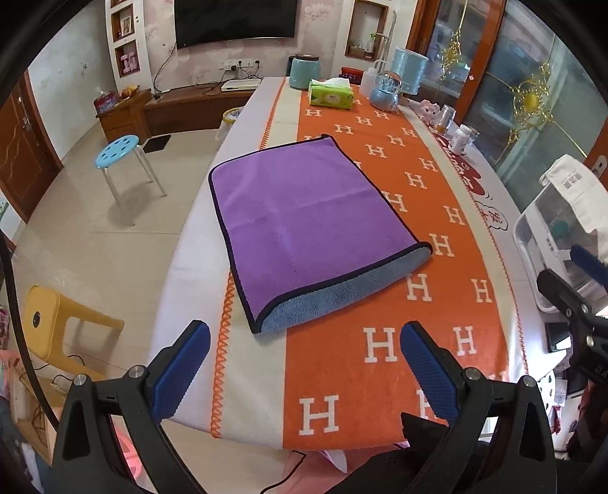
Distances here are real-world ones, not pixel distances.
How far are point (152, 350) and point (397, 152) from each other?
2.109 feet

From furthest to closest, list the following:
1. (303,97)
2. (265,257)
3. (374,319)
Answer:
(303,97) > (265,257) > (374,319)

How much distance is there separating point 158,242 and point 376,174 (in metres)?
1.240

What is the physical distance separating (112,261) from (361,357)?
4.872ft

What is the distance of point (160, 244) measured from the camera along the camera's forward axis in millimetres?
1179

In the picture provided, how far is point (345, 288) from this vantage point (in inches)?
11.22

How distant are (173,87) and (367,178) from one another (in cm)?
251.3

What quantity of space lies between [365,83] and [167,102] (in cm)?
184.0

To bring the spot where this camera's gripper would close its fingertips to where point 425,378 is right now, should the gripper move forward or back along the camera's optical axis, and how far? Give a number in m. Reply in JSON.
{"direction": "back", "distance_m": 0.051}

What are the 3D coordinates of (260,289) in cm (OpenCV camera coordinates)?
(-5.3, 4.1, 29.1)

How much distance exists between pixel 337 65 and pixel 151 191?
1875mm

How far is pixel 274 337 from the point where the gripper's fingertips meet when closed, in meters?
0.153

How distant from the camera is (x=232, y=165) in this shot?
417 mm

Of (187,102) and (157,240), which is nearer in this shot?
(157,240)

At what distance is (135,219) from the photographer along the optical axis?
1.249m

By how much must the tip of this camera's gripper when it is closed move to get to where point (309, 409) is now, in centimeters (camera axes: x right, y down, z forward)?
(0.8, 13.7, 9.4)

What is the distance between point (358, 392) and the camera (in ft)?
0.781

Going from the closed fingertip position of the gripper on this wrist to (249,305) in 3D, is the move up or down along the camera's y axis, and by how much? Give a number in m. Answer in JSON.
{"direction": "down", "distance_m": 0.024}

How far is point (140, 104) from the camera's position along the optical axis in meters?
1.447

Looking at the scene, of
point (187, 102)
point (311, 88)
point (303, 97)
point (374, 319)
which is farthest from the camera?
point (187, 102)

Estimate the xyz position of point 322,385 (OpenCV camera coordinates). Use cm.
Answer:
(2.3, 14.8, 24.1)

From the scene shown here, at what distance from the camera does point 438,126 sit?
0.641m

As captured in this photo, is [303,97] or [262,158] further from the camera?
[303,97]

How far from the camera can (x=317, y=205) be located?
14.86 inches

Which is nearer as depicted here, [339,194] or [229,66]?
[339,194]

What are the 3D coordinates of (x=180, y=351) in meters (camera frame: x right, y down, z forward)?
(-0.049, 0.038, 0.079)

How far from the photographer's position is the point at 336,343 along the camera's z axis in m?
0.269
